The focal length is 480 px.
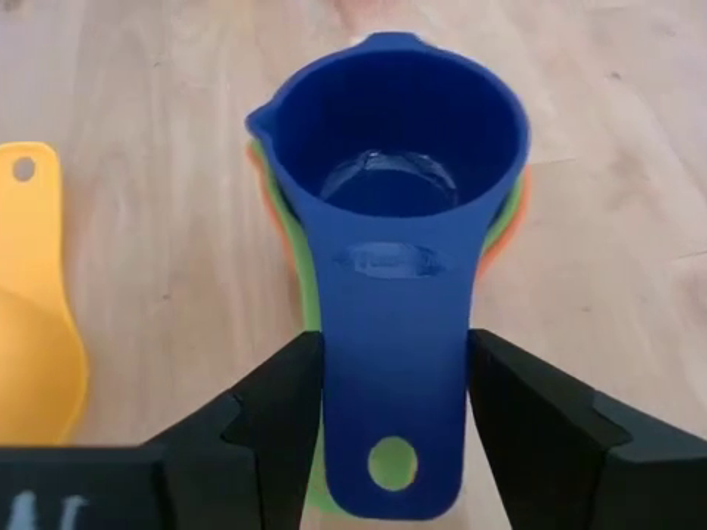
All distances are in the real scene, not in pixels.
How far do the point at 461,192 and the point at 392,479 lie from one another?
0.082 meters

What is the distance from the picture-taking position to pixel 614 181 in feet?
0.696

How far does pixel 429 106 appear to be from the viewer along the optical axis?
13.7cm

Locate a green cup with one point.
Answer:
(307,287)

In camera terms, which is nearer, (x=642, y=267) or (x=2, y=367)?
(x=2, y=367)

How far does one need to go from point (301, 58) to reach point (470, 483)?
8.11 inches

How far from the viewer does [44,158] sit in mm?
193

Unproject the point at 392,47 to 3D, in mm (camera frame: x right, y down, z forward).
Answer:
(10, -58, 128)

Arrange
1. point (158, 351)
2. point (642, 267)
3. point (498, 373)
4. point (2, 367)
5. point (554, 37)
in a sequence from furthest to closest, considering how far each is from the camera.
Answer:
point (554, 37)
point (642, 267)
point (158, 351)
point (2, 367)
point (498, 373)

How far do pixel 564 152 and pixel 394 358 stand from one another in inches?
6.46

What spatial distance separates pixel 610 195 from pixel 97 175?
0.729 ft

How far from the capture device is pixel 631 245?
0.649 ft

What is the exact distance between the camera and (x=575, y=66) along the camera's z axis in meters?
0.245

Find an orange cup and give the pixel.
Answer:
[514,221]

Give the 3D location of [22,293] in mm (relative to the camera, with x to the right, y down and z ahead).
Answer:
(-124, 11, 176)

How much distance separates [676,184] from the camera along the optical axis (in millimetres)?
213

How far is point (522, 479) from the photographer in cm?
8.0

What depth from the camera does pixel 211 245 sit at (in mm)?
191

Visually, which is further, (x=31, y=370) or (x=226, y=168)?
(x=226, y=168)
